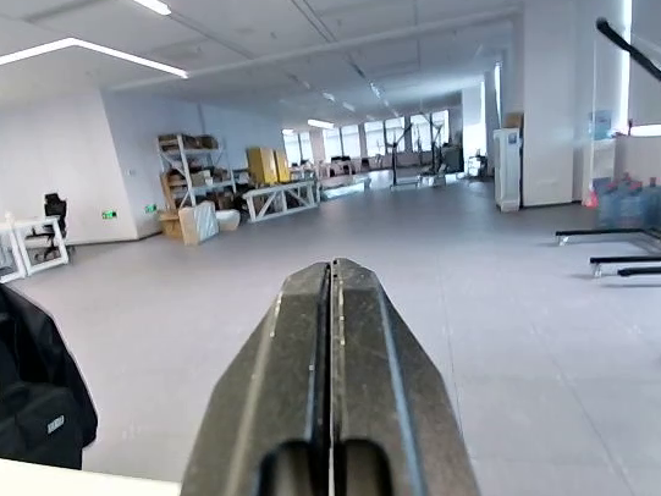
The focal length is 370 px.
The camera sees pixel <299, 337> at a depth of 64 mm.
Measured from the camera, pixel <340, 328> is 65 mm away.
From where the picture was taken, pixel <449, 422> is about 63 mm away.
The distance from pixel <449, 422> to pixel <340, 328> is 24 mm.
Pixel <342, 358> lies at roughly 61 mm from the camera.
